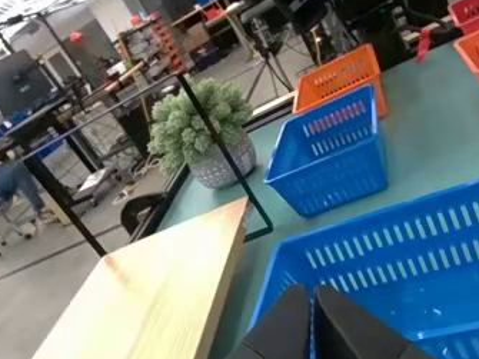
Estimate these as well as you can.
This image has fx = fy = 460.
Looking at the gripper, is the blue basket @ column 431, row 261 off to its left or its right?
Right.
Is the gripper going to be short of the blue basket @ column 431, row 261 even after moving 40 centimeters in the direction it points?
No.
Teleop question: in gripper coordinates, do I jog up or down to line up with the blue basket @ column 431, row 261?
Down.
